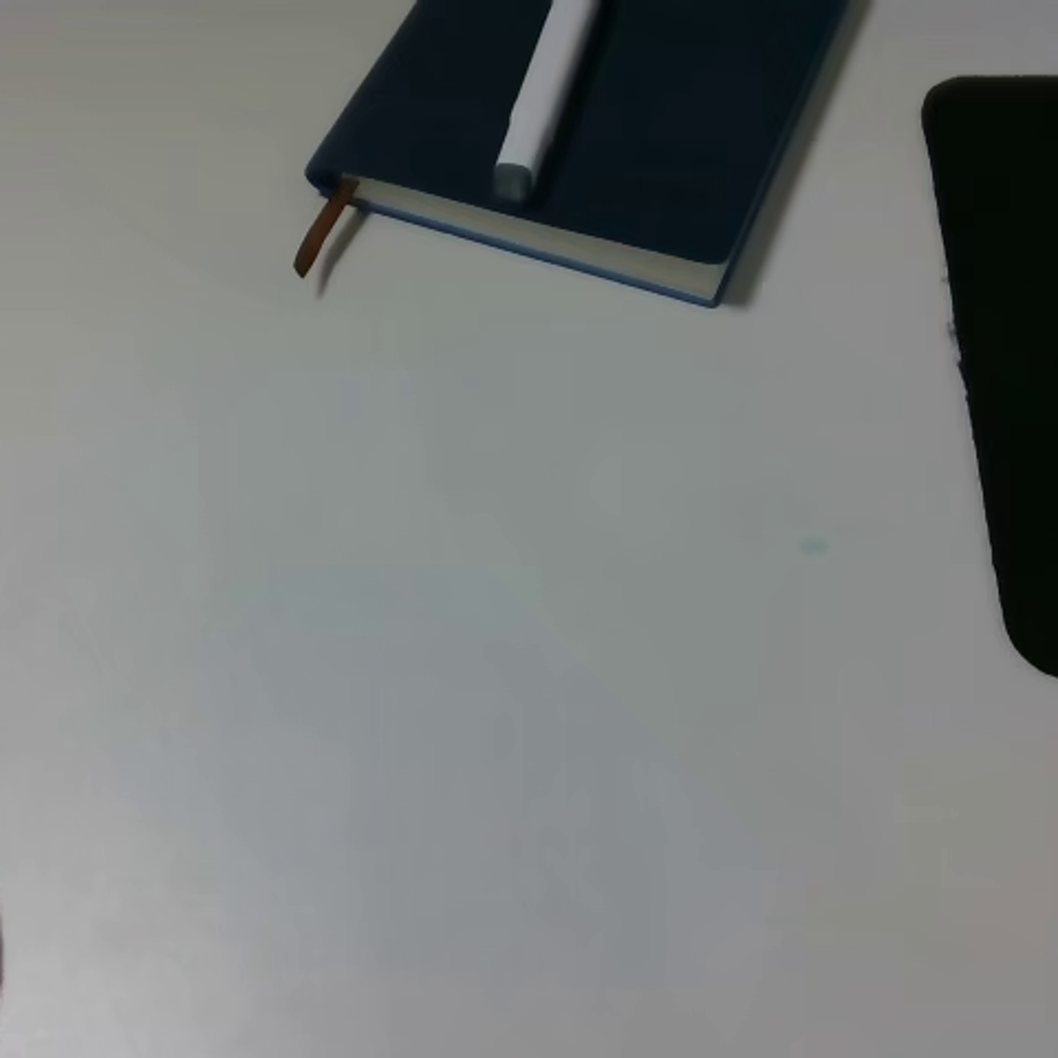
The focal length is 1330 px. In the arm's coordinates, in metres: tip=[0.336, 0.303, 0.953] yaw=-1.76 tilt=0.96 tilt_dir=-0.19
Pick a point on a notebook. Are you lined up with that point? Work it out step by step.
Notebook: pixel (688, 93)
Spot straight below the gripper: below the image
Gap right in the image ≈ 0.071 m
Gap up in the image ≈ 0.351 m
Image right, in the arm's axes = (cos(yaw), sin(yaw)) = (cos(-1.76), sin(-1.76)) = (-0.188, -0.982)
Image up, in the arm's axes = (-sin(yaw), cos(yaw)) = (0.982, -0.188)
Move = gap right × image right + gap up × image up = 0.071 × (-0.188, -0.982) + 0.351 × (0.982, -0.188) = (0.331, -0.136) m
New position = tip + move = (0.336, 0.303) + (0.331, -0.136) = (0.667, 0.167) m
Length of the move = √(0.331² + (-0.136)²) = 0.358 m
Lined up (within 0.02 m)? 0.358 ≥ 0.02, so no
